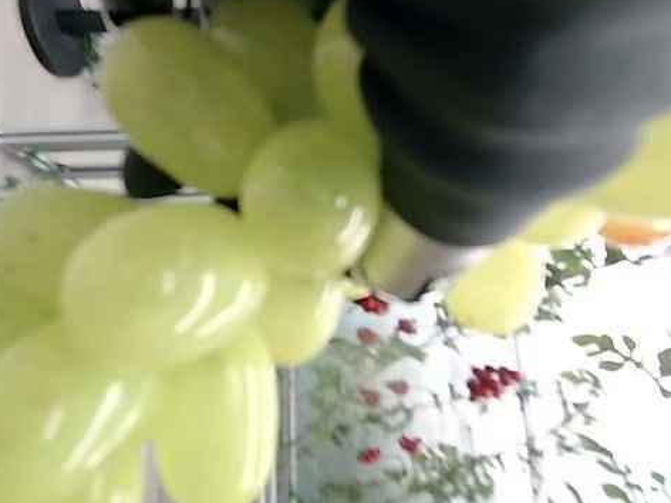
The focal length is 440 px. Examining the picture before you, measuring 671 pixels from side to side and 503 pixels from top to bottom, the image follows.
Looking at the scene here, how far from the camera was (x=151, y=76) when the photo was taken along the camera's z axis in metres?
0.075

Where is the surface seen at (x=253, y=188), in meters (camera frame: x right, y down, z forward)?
(-0.013, -0.010, 0.070)

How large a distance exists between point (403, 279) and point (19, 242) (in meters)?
0.070

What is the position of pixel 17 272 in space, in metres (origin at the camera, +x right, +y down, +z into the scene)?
(-0.055, 0.004, 0.073)

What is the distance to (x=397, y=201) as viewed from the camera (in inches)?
2.88

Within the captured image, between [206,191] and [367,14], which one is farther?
[206,191]

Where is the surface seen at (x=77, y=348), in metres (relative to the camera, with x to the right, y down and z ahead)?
(-0.037, 0.014, 0.061)

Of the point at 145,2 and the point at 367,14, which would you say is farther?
the point at 145,2

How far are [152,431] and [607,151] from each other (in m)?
0.081

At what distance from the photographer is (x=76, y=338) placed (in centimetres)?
6.0

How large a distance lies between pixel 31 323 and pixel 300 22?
0.235 feet

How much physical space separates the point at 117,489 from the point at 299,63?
8.1cm

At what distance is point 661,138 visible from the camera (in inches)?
2.98

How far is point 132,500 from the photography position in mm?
74

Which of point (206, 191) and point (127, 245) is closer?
point (127, 245)

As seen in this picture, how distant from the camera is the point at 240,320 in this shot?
7.0cm

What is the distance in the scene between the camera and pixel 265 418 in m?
0.079

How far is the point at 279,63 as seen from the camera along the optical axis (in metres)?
0.083

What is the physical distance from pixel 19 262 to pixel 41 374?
25mm

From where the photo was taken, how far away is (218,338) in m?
0.067
